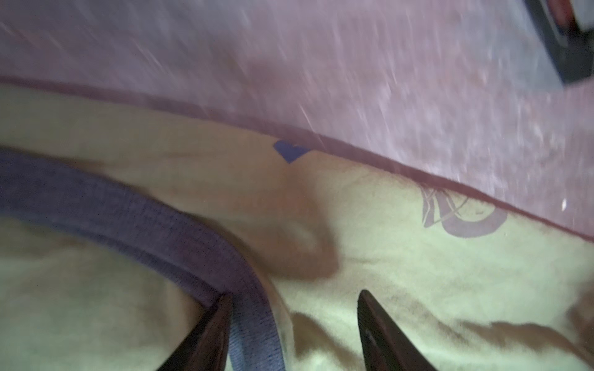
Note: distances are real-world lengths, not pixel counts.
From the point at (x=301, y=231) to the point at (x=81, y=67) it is 10.8 centimetres.
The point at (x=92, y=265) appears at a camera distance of 8.2 centimetres.
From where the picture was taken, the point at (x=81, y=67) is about 7.7 centimetres away.
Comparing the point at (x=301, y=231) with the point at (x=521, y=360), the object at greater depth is the point at (x=521, y=360).
